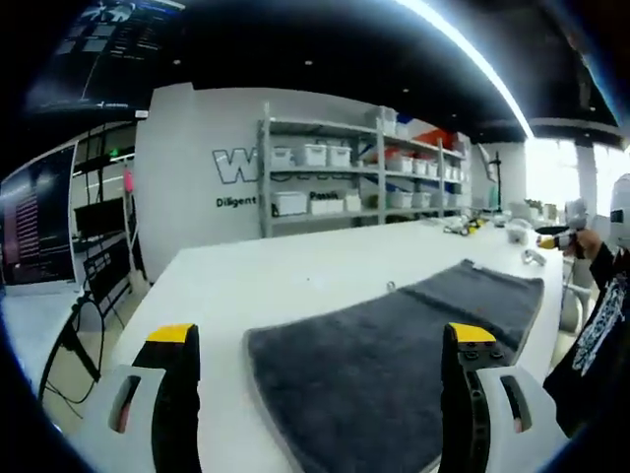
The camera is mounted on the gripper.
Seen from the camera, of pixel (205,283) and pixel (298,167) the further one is pixel (298,167).
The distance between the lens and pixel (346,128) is 8 ft.
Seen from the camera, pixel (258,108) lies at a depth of 8 ft.
